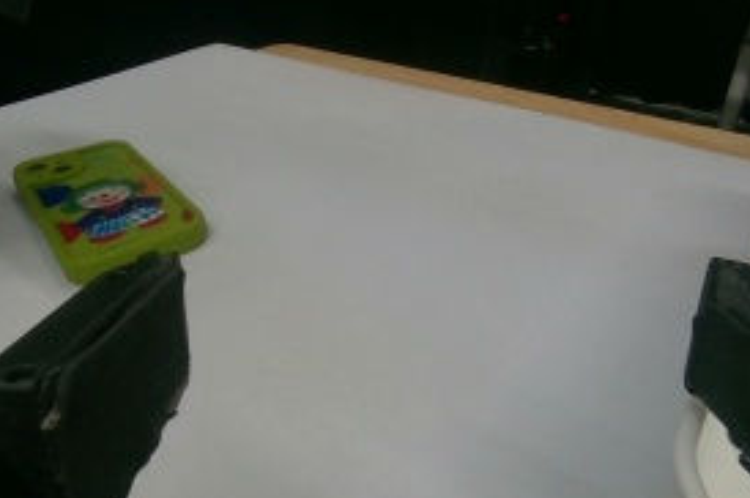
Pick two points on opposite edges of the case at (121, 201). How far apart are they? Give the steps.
True span ≈ 7.6 cm
Endpoints: (38, 226), (174, 186)
Span in the image = √((174 - 38)² + (226 - 186)²) = 142 px
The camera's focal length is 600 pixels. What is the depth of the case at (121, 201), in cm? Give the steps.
Depth = focal length × true span / span in the image = 600 × 7.6 / 142 = 32.1 cm
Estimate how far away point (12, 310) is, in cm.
28.0
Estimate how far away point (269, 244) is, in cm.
32.0
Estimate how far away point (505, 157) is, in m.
0.40
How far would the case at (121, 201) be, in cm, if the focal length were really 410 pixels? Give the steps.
Depth = focal length × true span / span in the image = 410 × 7.6 / 142 = 21.9 cm
